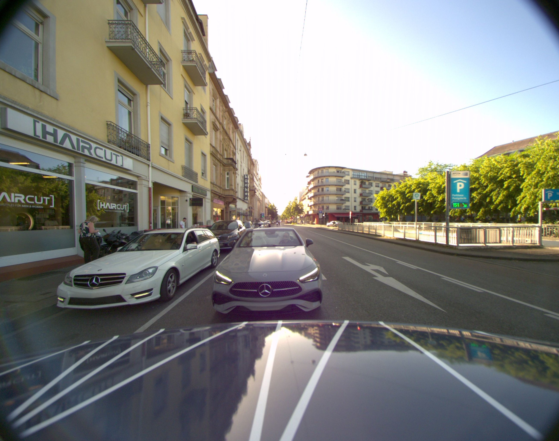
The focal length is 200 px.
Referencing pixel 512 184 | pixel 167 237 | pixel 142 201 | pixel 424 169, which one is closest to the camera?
pixel 167 237

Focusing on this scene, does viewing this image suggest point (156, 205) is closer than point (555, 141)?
Yes

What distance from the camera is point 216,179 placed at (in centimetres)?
2131

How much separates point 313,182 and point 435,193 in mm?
46361

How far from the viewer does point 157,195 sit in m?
13.3

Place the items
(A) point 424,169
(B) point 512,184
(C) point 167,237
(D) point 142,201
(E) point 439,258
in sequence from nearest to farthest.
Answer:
(C) point 167,237
(E) point 439,258
(D) point 142,201
(B) point 512,184
(A) point 424,169

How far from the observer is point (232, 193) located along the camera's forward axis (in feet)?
77.9

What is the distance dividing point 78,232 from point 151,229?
4.33 meters

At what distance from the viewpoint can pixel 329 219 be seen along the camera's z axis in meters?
61.5

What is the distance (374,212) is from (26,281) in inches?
2918

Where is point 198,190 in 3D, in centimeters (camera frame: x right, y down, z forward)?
(-668, -265, 1605)

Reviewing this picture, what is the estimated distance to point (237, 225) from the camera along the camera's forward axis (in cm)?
1141

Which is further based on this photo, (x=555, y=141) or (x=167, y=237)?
(x=555, y=141)

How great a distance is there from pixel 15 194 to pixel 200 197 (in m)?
9.59

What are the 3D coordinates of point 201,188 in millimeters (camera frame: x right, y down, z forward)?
(-6722, -2906, 16748)

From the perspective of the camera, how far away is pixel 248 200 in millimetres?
44321

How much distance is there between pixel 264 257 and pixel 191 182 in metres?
13.1

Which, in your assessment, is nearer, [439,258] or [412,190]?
[439,258]

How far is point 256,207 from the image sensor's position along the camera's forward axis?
57473 millimetres

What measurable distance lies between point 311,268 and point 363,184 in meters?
68.0

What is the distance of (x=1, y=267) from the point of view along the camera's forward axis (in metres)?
4.90

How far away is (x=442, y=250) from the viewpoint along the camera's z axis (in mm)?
9940

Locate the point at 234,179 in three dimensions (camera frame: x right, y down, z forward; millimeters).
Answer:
(-5988, -5670, 25500)
